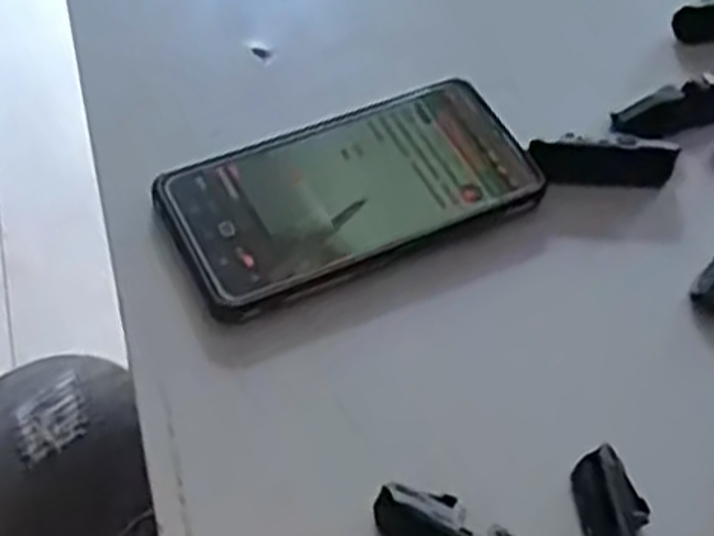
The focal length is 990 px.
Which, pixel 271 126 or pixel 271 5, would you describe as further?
pixel 271 5

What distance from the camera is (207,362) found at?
0.397m

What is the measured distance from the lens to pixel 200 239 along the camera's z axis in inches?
16.66

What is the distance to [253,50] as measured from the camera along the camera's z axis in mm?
505

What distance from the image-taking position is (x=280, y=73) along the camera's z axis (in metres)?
0.502

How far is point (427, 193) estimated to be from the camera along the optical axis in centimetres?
45.1

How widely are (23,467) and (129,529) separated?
0.216 feet

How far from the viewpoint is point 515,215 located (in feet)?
1.497

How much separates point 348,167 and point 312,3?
0.411ft

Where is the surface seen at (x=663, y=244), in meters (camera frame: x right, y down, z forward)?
(0.142, -0.011, 0.465)

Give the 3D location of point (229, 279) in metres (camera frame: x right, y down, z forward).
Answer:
(-0.054, 0.005, 0.418)

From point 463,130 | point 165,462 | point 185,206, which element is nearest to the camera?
point 165,462

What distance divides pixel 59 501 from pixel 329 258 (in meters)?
0.211

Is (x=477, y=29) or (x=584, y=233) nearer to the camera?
(x=584, y=233)

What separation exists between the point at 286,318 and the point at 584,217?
0.497 ft

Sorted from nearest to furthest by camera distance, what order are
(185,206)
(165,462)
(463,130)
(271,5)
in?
(165,462) < (185,206) < (463,130) < (271,5)

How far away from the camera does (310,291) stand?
42.0cm

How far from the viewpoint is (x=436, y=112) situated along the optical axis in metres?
0.480

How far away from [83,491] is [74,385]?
0.196ft

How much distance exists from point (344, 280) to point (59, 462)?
206 mm

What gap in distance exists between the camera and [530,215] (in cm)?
45.8

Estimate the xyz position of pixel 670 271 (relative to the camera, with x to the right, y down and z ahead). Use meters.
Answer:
(0.143, 0.002, 0.458)

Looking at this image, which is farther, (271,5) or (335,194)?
(271,5)
